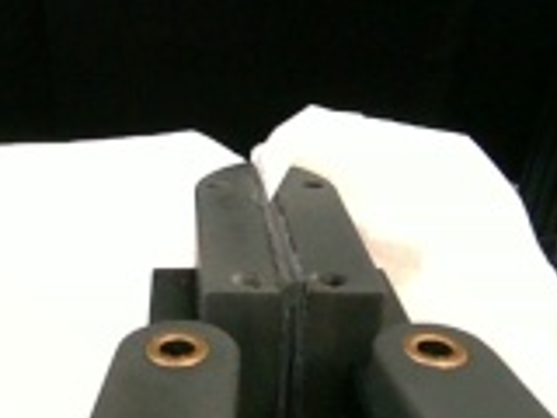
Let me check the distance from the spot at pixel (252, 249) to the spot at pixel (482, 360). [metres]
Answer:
0.03
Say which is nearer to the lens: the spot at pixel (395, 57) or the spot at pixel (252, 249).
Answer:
spot at pixel (252, 249)
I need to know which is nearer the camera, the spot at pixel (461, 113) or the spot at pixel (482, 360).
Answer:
spot at pixel (482, 360)
